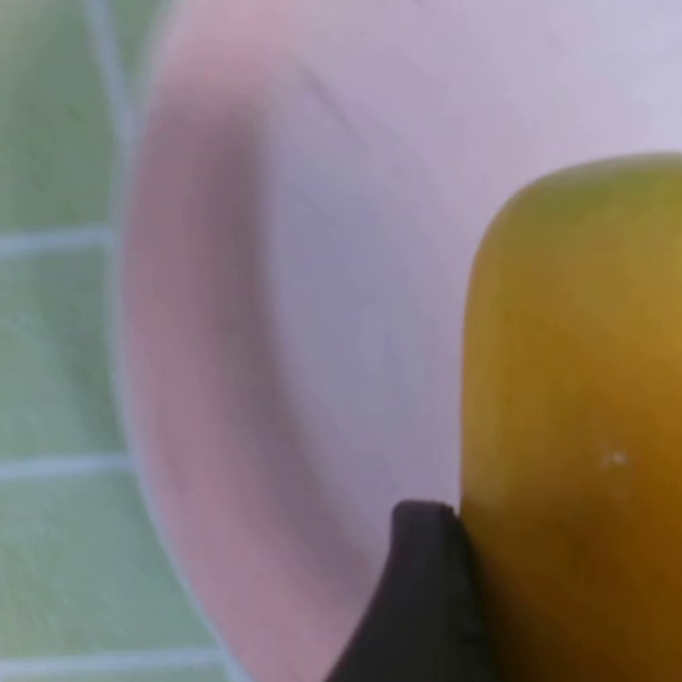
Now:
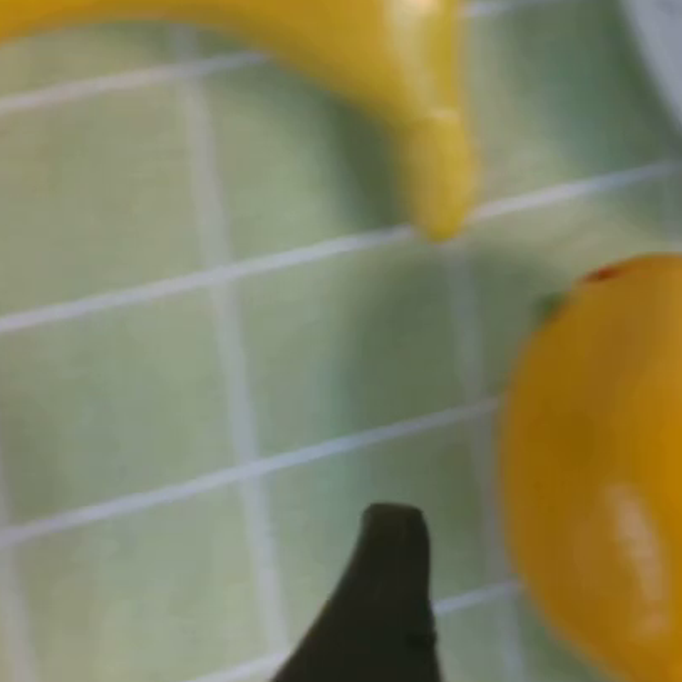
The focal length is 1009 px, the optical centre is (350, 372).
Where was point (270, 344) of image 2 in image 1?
out of view
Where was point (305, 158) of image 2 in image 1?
out of view
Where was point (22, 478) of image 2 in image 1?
out of view
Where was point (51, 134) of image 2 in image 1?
out of view
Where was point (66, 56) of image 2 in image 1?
out of view
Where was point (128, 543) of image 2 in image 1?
out of view
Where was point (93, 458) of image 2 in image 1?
out of view
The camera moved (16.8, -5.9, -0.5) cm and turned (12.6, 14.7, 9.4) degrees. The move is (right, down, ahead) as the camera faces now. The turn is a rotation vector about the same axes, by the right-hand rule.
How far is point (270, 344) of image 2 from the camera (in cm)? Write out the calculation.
In image 1: out of view, so can't triangulate
Estimated depth ≈ 20.6 cm
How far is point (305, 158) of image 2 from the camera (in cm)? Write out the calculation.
In image 1: out of view, so can't triangulate
Estimated depth ≈ 20.5 cm
